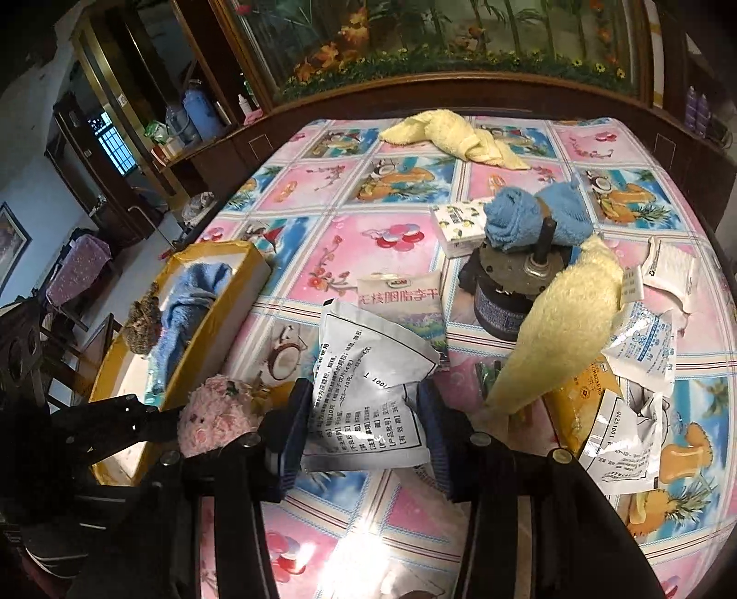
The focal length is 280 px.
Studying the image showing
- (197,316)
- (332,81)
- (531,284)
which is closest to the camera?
(531,284)

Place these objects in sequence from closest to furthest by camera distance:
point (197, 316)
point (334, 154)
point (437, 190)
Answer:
point (197, 316) → point (437, 190) → point (334, 154)

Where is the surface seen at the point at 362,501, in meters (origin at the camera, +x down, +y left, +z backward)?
(0.118, 0.002, -0.150)

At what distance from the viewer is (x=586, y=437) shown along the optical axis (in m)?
0.110

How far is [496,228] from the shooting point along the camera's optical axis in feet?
0.469

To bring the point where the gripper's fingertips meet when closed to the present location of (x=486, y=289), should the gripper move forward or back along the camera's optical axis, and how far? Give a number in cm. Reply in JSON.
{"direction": "forward", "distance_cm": 2.9}

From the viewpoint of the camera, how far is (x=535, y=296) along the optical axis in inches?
5.39

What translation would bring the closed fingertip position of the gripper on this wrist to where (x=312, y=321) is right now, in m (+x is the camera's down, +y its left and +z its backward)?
(-0.028, 0.047, -0.113)

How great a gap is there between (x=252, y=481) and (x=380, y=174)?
1.246 feet

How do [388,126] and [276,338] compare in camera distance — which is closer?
[276,338]

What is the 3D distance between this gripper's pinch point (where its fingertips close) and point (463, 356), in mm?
89

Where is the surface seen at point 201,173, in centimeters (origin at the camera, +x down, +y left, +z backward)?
(-86.4, 101.9, -139.9)

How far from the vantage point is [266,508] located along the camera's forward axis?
0.157m

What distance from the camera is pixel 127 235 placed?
2727mm

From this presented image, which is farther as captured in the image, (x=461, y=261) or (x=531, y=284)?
(x=461, y=261)

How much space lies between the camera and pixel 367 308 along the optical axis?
8.39 inches

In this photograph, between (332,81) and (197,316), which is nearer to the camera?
(197,316)

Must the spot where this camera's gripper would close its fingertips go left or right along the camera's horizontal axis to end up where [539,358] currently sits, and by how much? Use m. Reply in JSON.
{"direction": "right", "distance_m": 0.067}

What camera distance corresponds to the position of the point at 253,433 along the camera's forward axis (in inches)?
3.16

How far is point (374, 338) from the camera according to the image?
0.123 meters

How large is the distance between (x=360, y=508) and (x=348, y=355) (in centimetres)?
10.8

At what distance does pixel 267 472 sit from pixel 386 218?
0.274 meters

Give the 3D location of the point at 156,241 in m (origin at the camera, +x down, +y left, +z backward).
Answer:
(-0.802, 2.369, -2.510)

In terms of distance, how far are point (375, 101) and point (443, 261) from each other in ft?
3.784

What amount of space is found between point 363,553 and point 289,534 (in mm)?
52

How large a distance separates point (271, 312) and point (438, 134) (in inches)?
12.51

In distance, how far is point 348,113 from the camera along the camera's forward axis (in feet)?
3.512
